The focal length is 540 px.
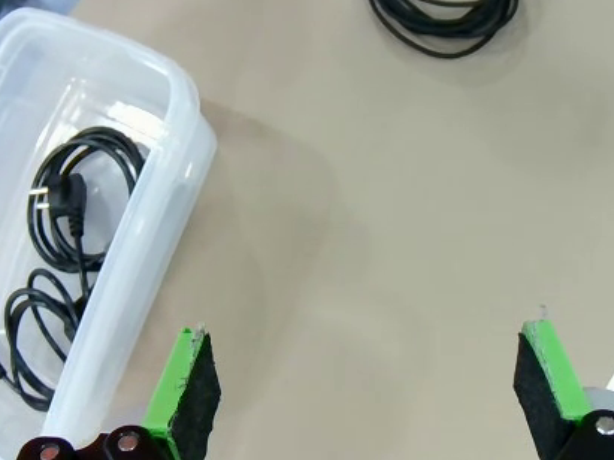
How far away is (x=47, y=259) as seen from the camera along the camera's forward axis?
421 mm

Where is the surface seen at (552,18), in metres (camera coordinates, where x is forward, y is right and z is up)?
(0.395, 0.202, 0.176)

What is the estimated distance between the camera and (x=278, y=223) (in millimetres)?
424

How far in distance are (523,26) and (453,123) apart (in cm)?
10.7

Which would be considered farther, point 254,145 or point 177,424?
point 254,145

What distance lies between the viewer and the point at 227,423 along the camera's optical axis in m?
0.42

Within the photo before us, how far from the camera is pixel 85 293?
15.84 inches

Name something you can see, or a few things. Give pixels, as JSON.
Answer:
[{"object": "clear plastic bin", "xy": [177, 150]}]

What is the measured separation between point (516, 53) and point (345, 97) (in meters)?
0.14

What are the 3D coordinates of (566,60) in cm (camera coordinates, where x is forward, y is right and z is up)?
(38.9, 21.0, 13.7)

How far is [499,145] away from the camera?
39.5 centimetres

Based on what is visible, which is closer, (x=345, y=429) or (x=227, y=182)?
(x=345, y=429)

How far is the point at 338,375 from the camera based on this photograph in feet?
1.32

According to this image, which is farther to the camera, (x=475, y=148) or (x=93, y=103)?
(x=93, y=103)

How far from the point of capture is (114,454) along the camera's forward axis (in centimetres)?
9.5

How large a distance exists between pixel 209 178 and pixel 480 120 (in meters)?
0.22

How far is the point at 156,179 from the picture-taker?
1.096 feet

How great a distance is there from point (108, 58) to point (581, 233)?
1.256 ft
